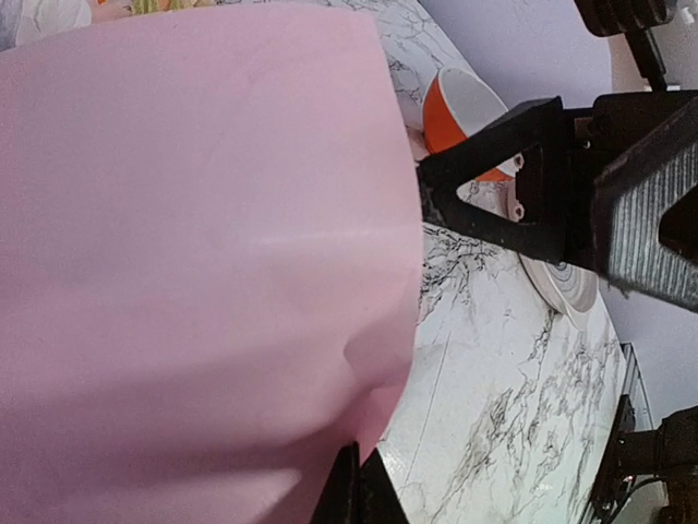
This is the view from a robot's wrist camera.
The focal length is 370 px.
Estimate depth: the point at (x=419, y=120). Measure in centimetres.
32.6 cm
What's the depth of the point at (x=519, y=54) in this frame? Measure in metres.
0.461 m
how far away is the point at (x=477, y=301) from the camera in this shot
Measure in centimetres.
28.7 cm
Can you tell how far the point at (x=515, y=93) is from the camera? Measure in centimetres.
49.7 cm
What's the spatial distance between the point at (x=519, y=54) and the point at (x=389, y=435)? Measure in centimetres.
55.1 cm
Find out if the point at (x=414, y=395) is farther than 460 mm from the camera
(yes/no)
no
